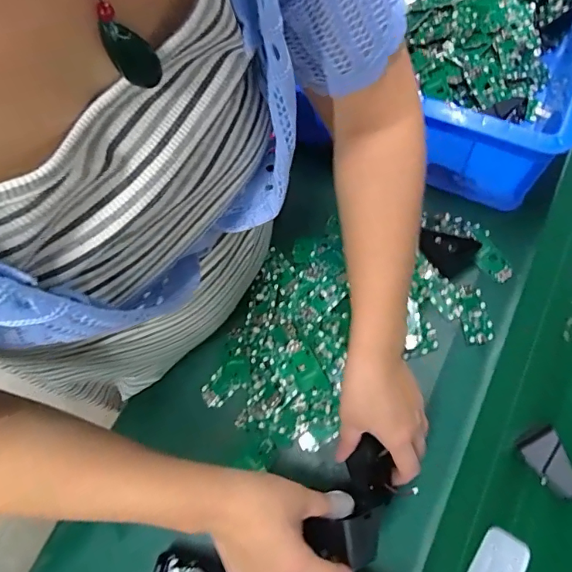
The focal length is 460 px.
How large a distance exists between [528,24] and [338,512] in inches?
24.59

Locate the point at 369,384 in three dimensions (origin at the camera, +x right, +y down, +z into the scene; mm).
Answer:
(68, 79, 376)

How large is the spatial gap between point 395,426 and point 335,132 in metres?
0.238

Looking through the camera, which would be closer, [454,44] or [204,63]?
[204,63]

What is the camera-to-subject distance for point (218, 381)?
1.703 ft

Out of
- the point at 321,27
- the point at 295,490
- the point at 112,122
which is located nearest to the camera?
the point at 112,122

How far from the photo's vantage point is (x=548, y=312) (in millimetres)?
503

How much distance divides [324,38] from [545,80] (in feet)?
1.488

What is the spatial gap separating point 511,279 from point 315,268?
22.2 cm

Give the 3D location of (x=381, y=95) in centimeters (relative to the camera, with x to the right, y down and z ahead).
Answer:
(6.7, -13.3, 31.5)

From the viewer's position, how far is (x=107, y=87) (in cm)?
19.3

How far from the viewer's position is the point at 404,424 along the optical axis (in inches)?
14.93

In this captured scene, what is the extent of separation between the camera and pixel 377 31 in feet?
0.872

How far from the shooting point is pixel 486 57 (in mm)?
561

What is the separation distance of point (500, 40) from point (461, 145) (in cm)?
21.6

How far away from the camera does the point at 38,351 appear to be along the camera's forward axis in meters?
0.365

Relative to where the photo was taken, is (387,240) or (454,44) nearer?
(387,240)

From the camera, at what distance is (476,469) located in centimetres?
50.1

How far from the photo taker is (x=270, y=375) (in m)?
0.506

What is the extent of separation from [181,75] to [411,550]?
45.5 cm

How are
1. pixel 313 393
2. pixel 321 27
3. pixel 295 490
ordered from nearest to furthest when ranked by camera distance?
pixel 321 27 → pixel 295 490 → pixel 313 393

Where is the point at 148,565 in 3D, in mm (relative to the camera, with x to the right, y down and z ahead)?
(-137, 282, 495)

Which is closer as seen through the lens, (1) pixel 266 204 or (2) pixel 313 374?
(1) pixel 266 204
